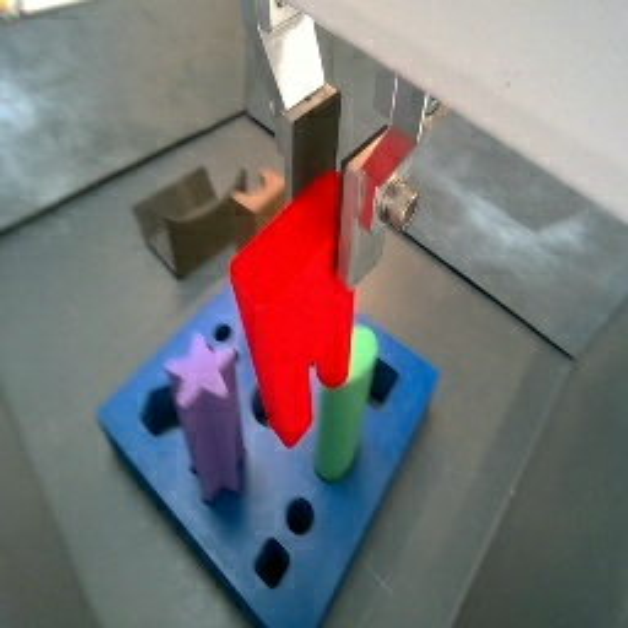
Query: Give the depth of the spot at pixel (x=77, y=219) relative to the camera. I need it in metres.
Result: 0.557
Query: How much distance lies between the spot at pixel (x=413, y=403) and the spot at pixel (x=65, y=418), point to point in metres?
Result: 0.346
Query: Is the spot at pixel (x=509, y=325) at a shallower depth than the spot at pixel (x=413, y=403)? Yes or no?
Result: No.
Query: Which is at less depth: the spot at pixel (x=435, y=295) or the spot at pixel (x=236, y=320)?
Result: spot at pixel (x=236, y=320)
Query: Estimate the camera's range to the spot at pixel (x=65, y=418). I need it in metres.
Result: 0.387
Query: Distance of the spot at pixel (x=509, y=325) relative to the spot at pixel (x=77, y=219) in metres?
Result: 0.606
